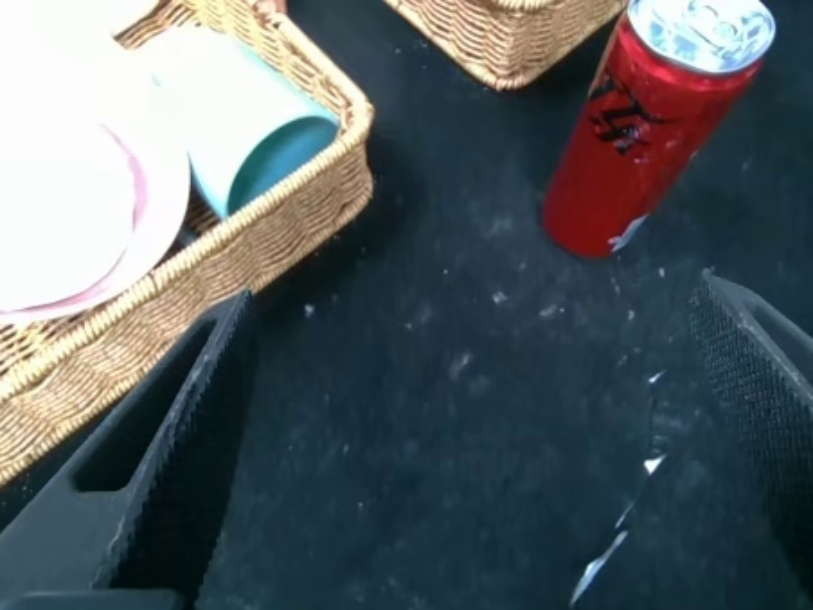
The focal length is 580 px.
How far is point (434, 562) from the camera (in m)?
0.28
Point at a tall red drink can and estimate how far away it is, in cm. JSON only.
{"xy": [687, 45], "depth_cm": 21.5}
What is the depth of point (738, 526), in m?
0.30
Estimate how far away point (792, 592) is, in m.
0.29
